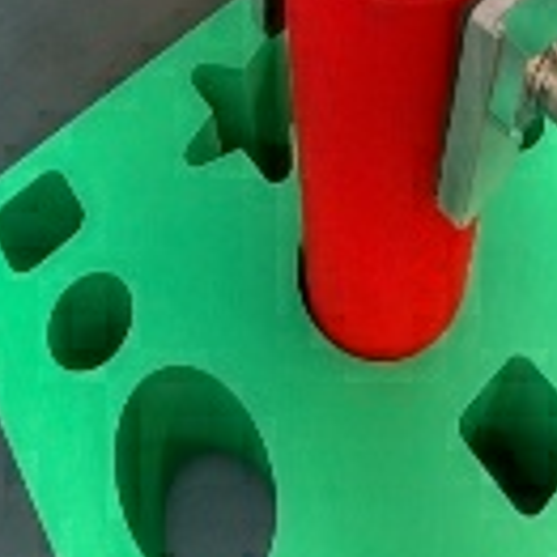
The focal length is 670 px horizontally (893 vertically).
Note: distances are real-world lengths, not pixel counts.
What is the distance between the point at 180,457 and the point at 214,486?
0.014m

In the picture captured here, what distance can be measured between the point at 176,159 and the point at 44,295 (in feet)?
0.180

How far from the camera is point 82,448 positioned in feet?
0.639

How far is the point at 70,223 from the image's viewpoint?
0.256 meters

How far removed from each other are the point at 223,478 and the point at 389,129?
137mm

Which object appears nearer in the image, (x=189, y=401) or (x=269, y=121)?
(x=189, y=401)

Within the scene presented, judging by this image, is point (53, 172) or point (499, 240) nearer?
point (499, 240)

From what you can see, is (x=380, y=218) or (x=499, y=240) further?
(x=499, y=240)

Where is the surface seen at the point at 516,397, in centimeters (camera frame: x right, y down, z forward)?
(7.2, 2.7, 19.8)

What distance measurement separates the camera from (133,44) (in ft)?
0.939

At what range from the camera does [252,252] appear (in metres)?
0.215

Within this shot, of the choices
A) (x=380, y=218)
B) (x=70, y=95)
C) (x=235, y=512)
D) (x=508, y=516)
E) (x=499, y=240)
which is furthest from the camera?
(x=70, y=95)

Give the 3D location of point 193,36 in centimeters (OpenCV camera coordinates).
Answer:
(-3.3, -7.2, 26.1)

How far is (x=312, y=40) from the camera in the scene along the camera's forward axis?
0.124 m

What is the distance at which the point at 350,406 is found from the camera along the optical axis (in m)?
0.189

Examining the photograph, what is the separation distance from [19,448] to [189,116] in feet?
0.332

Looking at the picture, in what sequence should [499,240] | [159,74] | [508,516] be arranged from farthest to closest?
[159,74] → [499,240] → [508,516]

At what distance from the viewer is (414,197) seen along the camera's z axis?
0.468 feet

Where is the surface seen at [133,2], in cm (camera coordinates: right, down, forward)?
(-6.1, -8.9, 28.4)

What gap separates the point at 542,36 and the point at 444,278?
7.5 centimetres

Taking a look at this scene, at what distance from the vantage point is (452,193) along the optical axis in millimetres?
132

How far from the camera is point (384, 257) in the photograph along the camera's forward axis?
0.514 ft
